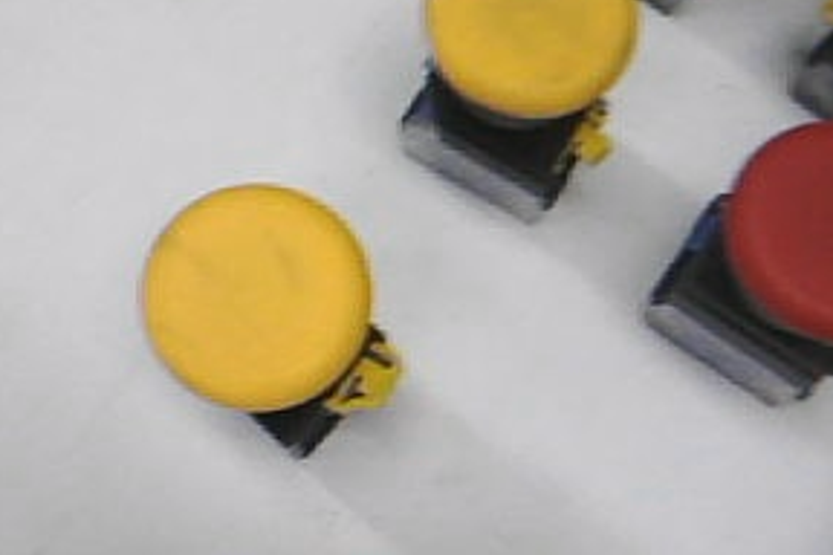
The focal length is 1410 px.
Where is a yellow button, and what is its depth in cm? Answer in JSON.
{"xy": [530, 4], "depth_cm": 24.7}
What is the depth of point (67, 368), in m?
0.302
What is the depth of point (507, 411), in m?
0.302
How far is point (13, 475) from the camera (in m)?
0.295
